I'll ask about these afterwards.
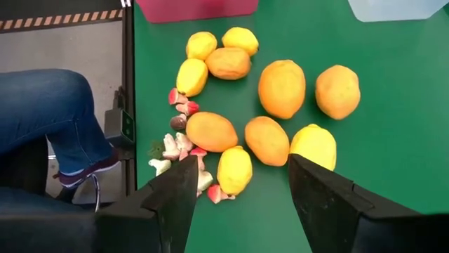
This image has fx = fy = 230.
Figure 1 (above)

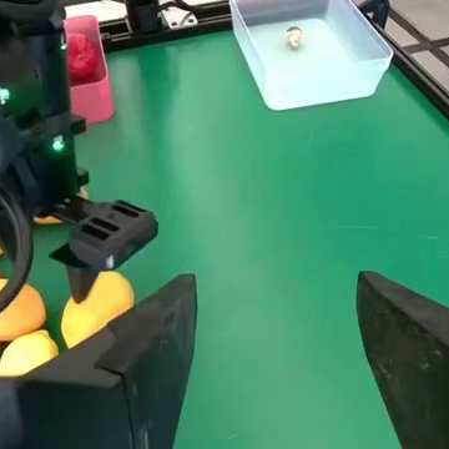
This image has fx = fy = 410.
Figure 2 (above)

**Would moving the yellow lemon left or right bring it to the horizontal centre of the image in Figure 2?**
right

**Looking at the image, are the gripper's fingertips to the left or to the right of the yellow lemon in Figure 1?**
left

